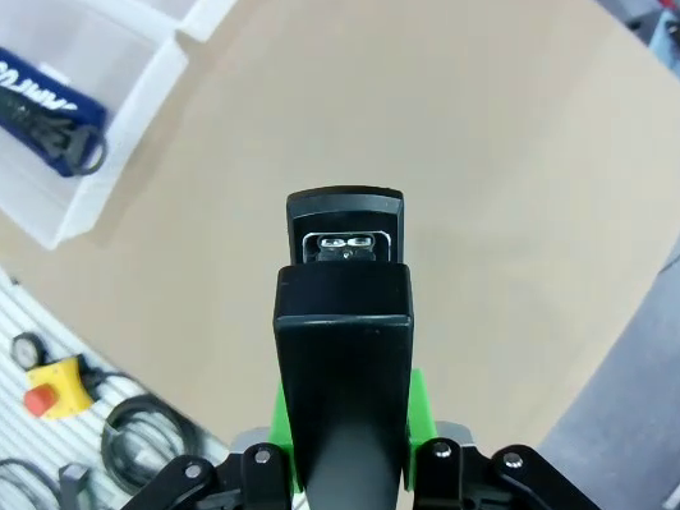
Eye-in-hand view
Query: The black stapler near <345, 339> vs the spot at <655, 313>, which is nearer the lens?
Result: black stapler near <345, 339>
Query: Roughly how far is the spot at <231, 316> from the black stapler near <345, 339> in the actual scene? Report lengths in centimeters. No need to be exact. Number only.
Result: 35
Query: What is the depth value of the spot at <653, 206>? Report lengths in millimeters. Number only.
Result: 396
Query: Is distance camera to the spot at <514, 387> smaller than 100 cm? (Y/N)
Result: Y
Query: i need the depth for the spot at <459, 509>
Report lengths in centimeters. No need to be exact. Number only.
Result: 8
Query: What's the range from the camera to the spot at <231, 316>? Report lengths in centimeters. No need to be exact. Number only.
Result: 42
